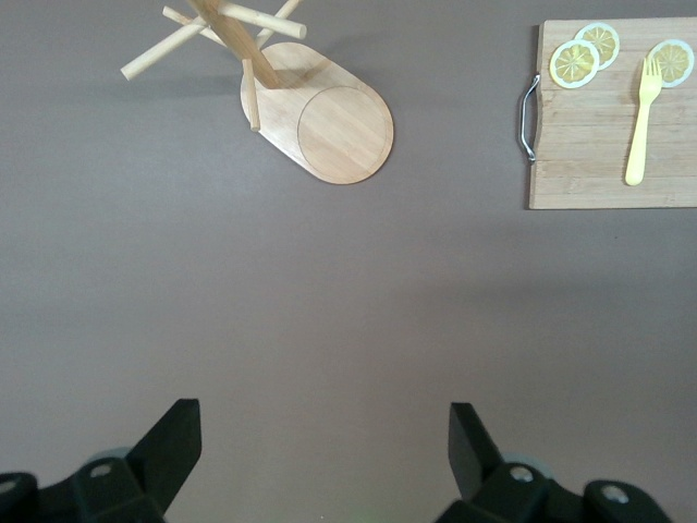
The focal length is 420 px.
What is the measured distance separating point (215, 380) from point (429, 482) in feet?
1.222

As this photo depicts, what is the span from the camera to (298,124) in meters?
0.568

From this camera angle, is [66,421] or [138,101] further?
[66,421]

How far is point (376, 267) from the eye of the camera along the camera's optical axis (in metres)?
0.608

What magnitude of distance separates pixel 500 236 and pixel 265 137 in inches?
14.04

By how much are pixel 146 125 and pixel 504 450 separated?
0.714m

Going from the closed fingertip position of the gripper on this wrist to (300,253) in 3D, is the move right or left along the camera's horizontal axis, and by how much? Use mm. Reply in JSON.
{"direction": "left", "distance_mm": 64}

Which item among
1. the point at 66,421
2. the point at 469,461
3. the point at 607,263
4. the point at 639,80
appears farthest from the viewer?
the point at 66,421

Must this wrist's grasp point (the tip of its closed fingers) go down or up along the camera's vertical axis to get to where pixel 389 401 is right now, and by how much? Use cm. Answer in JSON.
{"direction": "down", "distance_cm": 14.4}

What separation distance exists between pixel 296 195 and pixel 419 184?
0.565 feet

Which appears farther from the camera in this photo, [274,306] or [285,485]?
[285,485]

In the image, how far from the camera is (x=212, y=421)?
2.137ft

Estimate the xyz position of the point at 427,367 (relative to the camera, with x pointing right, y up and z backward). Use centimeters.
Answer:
(11.3, -15.2, -63.3)

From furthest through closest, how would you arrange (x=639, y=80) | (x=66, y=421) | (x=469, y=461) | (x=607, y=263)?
1. (x=66, y=421)
2. (x=607, y=263)
3. (x=639, y=80)
4. (x=469, y=461)

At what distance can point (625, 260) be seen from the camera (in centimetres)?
60.2

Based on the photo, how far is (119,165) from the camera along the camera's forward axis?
586 mm

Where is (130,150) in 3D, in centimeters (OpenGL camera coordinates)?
(-30.8, 16.0, -58.3)

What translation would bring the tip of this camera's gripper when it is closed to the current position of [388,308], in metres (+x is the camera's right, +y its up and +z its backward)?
(0.063, 0.000, -0.454)

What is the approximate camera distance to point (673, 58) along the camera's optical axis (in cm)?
53.6

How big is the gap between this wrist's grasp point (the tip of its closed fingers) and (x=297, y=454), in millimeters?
553

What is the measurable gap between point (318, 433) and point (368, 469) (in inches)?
3.92

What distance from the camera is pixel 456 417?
0.468ft

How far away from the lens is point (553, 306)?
0.615 m

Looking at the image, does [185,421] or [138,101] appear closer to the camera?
[185,421]

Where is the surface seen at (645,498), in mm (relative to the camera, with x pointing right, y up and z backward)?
(67, -53, -96)

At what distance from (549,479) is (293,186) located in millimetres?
529

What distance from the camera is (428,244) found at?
60.1 centimetres
